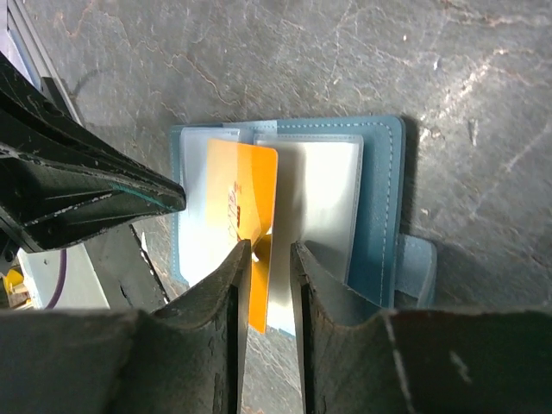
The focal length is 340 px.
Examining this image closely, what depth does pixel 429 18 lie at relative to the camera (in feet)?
0.346

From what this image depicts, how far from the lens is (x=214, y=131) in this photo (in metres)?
0.171

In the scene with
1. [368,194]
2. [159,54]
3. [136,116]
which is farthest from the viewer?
[136,116]

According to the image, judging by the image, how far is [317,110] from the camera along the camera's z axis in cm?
14.0

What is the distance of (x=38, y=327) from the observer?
3.3cm

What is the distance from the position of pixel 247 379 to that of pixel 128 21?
26.0 cm

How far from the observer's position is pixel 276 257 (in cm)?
15.6

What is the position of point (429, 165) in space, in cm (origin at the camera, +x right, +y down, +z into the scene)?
(5.2, -1.4, 11.2)

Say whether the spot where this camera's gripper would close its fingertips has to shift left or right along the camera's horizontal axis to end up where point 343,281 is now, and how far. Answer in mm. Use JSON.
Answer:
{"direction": "right", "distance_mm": 29}

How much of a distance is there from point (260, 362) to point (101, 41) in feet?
0.930

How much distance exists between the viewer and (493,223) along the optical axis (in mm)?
102

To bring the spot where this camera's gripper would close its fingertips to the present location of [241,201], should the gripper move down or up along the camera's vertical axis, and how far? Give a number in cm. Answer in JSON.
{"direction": "up", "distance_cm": 2.1}

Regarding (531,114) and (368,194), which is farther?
(368,194)

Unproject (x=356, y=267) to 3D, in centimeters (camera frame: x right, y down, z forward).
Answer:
(3.1, 2.3, 12.9)

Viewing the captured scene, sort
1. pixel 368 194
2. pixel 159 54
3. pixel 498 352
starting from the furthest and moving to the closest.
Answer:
pixel 159 54 > pixel 368 194 > pixel 498 352

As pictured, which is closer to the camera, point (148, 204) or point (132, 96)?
point (148, 204)

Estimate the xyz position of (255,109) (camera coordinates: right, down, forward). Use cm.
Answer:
(-0.9, -4.9, 16.6)

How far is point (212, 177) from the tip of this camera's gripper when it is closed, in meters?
0.053

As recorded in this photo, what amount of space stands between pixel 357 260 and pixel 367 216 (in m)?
0.018

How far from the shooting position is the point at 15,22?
467 millimetres

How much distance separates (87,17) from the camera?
29.7 cm

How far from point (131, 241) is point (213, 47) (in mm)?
188

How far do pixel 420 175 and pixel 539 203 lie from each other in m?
0.034

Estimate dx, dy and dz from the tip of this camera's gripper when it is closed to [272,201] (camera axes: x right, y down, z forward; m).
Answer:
(0.001, -0.020, -0.006)

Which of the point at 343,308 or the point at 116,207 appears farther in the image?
the point at 116,207

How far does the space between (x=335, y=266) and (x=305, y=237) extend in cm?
1.8

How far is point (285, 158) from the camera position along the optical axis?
14.3cm
